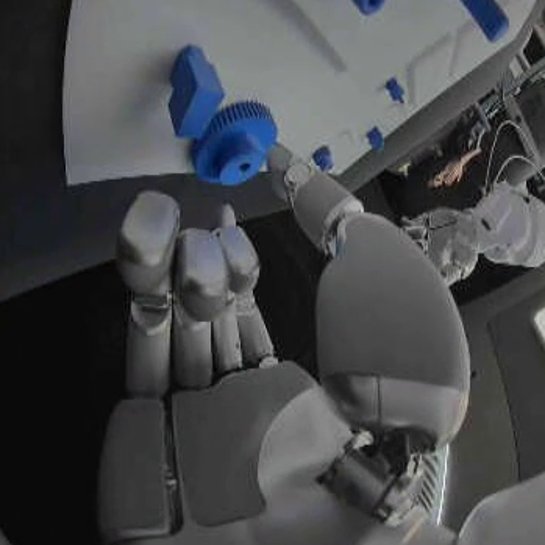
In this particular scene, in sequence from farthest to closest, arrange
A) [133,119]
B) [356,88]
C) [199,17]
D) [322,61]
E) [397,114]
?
[397,114] → [356,88] → [322,61] → [133,119] → [199,17]

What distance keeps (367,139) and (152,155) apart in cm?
29.0

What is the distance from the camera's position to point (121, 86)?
0.196 feet

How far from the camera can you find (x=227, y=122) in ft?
0.337

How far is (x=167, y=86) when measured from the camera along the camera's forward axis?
73 millimetres

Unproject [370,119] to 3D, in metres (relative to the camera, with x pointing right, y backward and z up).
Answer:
(0.120, -0.209, 0.146)

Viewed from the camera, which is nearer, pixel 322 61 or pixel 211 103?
pixel 211 103

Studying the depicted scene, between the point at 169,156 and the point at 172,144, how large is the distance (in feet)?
0.034

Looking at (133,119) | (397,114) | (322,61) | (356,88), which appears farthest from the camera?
(397,114)

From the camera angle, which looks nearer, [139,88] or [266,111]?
[139,88]

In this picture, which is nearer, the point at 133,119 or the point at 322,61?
the point at 133,119

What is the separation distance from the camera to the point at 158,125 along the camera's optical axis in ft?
0.296

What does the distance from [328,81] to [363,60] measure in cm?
2.8

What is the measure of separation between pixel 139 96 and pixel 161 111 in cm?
1.5

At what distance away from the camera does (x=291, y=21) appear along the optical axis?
2.66 inches

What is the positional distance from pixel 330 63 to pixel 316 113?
0.161ft

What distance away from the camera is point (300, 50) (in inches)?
3.41

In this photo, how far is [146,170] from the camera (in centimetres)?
11.4

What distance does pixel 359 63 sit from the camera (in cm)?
10.3

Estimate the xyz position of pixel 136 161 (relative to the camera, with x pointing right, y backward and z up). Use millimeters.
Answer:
(-82, -103, 51)

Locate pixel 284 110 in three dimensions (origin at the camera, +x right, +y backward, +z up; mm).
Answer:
(9, -131, 92)

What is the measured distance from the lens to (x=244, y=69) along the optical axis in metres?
0.085

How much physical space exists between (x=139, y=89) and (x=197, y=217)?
17.9 centimetres
